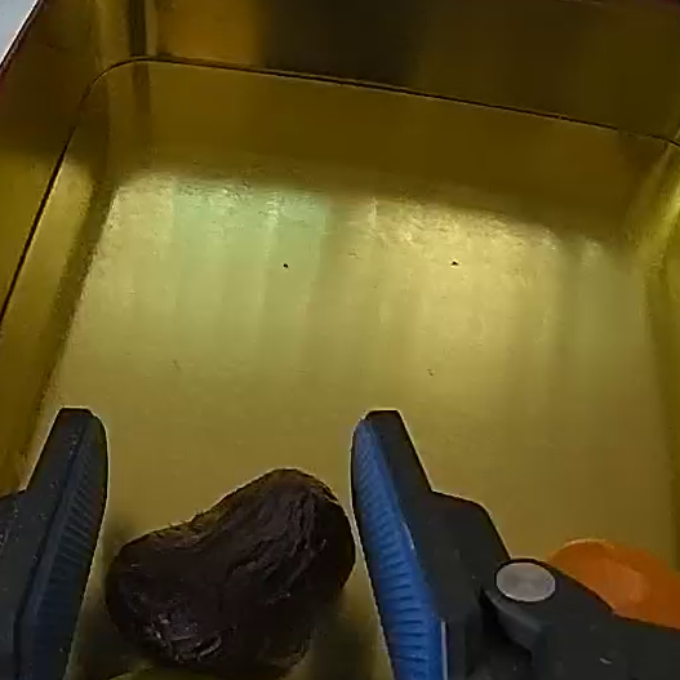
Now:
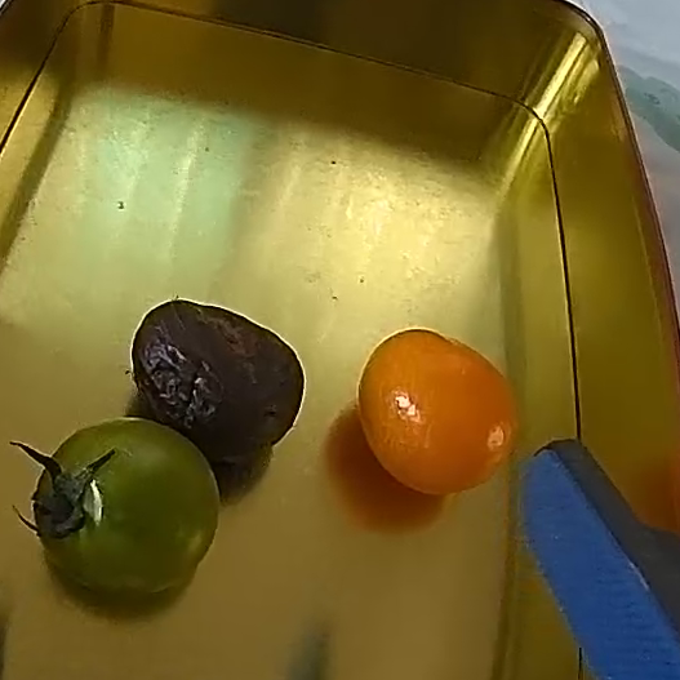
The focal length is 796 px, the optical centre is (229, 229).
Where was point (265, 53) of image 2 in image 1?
[348, 111]
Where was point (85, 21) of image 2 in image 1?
[113, 88]
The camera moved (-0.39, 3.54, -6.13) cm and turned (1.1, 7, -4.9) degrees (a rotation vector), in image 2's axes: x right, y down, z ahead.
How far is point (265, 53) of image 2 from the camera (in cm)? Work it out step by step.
Match in image 1: (348, 111)
Lens distortion: small
Corrected for the turn = (348, 111) rotated by (-1.1, -7, 4.9) degrees = (259, 134)
Shift in y = 134 - 53 = 81 px
Pixels from centre = 134 - 229 = -95 px
Depth = (focal length × move down - pixels from centre × move ahead) / shift = (796 × 3.54 - (-95) × (-6.13)) / 81 = (2817.84 - 582.35) / 81 = 2235.49 / 81 = 27.6 cm
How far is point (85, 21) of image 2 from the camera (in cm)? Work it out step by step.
Match in image 1: (113, 88)
Lens distortion: too large to triangulate
Estimated depth ≈ 26.5 cm
